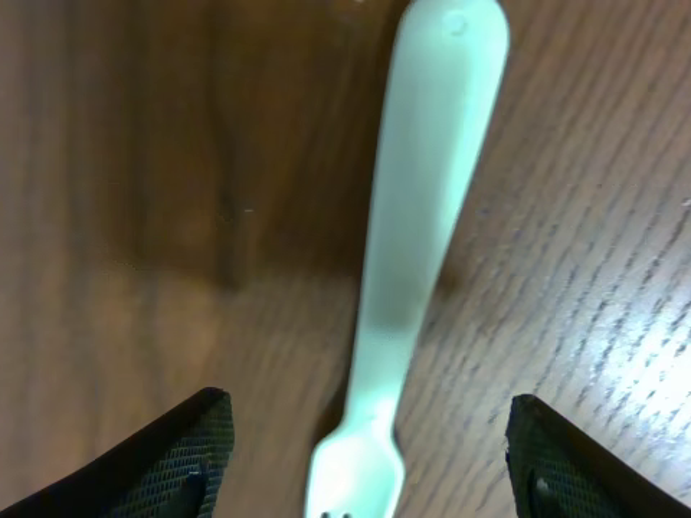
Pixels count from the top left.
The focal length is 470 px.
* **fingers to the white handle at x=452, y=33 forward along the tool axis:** 30 mm
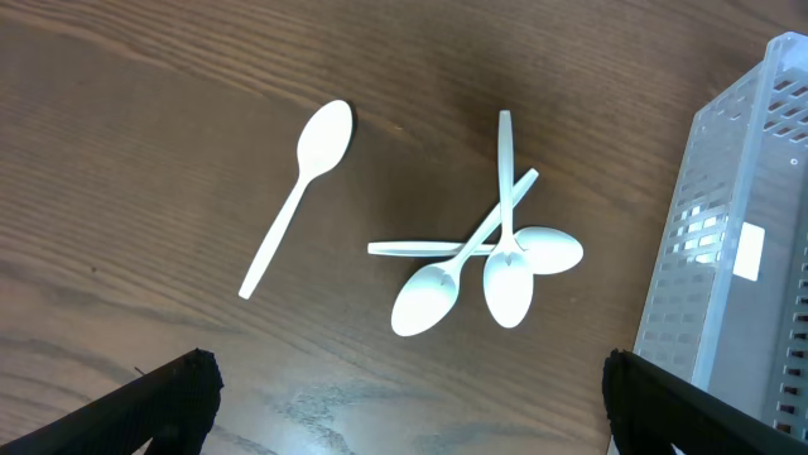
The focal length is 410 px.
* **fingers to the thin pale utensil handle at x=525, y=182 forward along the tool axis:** 242 mm
